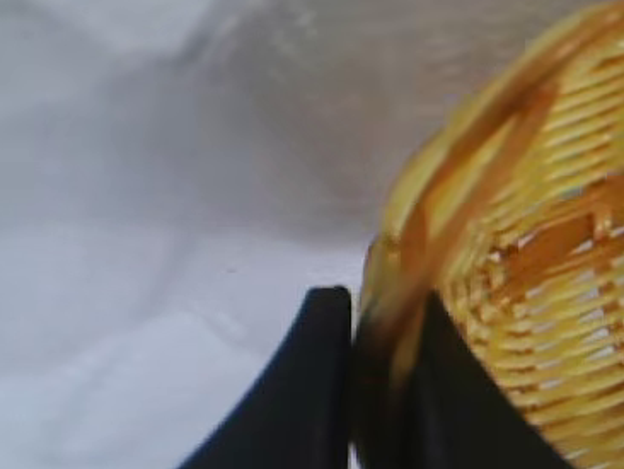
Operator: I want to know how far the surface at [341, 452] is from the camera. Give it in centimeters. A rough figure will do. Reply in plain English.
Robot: Close to 8 cm.
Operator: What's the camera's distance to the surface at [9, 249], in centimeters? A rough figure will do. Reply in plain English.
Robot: Roughly 18 cm.
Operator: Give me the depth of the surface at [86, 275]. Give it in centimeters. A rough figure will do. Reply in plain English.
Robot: I'd estimate 19 cm.
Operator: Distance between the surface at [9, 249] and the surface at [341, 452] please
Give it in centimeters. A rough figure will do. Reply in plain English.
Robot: Looks like 12 cm.
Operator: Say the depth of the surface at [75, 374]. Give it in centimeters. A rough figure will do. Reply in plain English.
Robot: The surface at [75, 374] sits about 20 cm away.
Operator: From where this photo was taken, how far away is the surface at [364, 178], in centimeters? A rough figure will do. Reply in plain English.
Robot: Maybe 20 cm.
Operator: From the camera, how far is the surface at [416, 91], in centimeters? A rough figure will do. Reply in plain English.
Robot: 20 cm or so.
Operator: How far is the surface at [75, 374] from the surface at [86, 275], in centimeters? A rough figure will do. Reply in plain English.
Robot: ~2 cm
